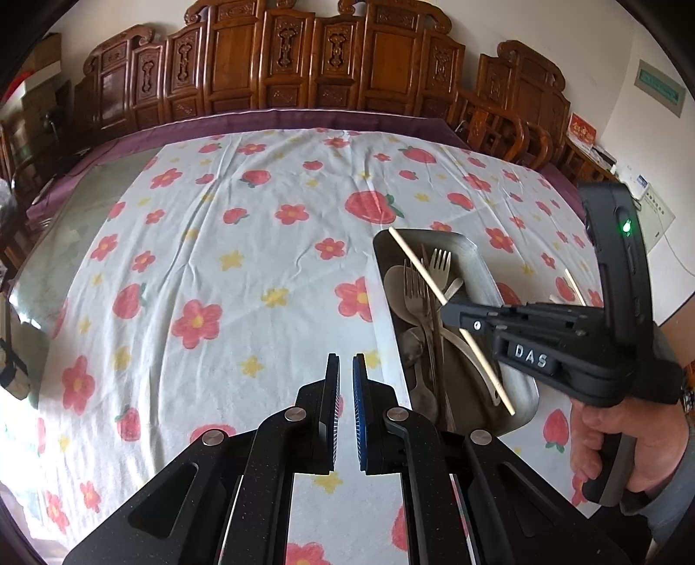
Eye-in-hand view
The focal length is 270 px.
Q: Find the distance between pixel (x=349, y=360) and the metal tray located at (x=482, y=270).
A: about 16.5 centimeters
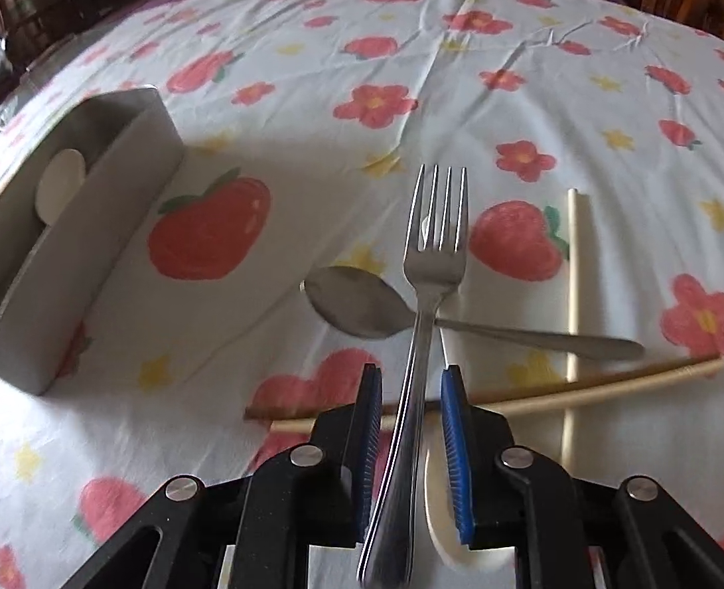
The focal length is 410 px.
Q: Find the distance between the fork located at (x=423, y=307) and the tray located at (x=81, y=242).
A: about 18.9 centimeters
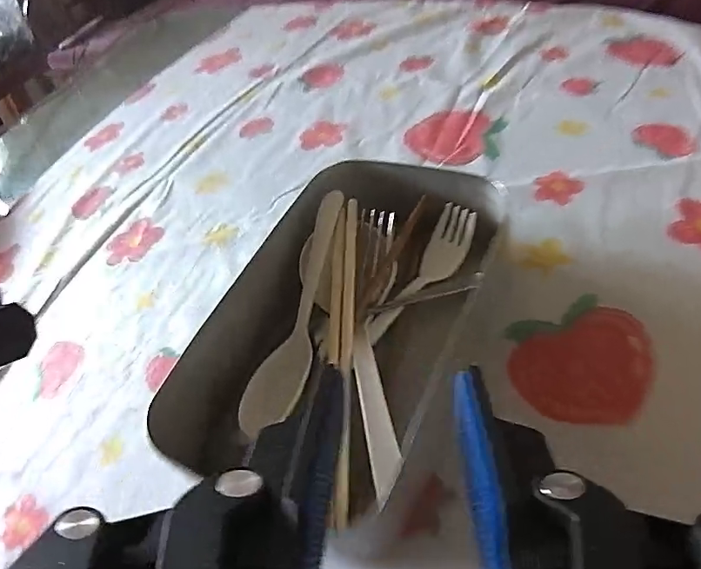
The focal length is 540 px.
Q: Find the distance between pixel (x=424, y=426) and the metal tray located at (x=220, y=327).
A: about 12.0 centimeters
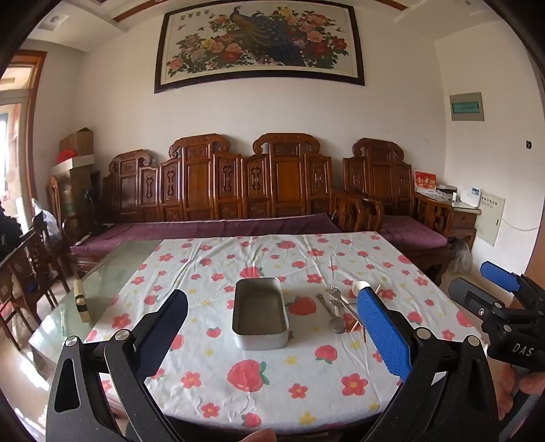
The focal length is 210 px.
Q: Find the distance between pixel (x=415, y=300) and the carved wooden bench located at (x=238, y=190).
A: about 137.4 centimeters
